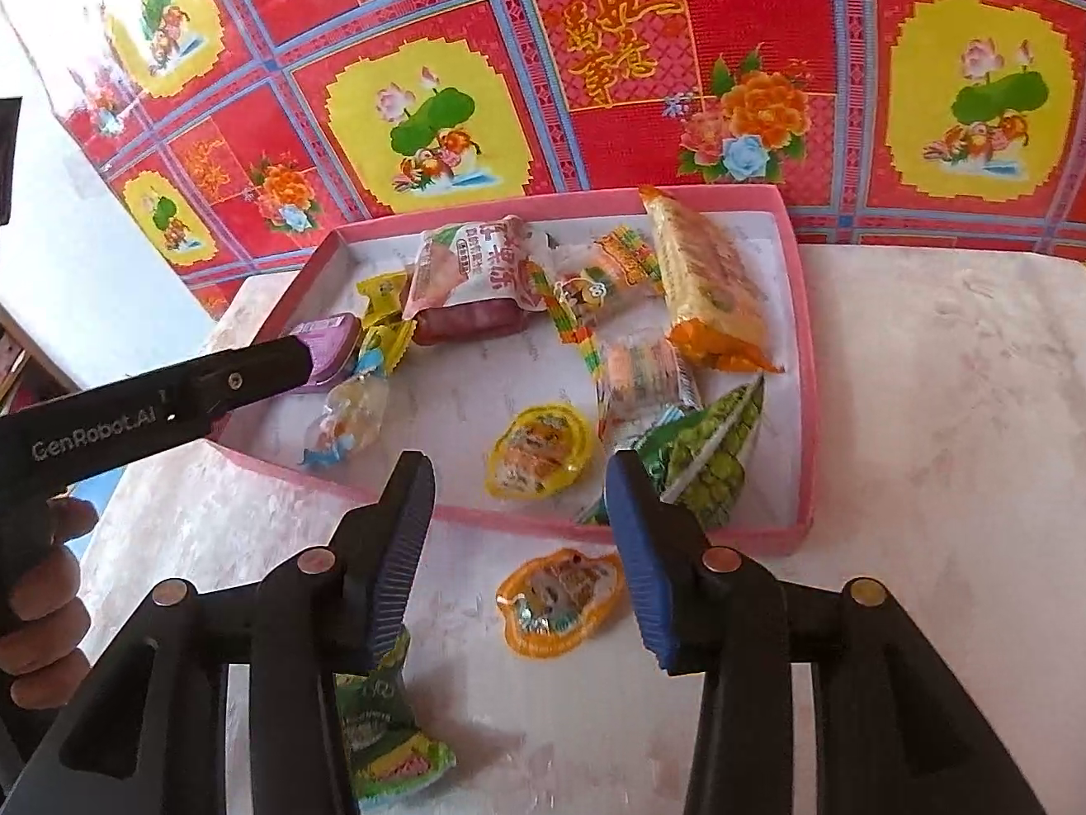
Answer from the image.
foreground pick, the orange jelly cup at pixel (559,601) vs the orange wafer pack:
orange jelly cup
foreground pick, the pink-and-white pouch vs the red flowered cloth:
red flowered cloth
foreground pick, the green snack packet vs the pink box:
green snack packet
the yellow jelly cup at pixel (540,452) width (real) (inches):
1.6
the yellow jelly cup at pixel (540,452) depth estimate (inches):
7.0
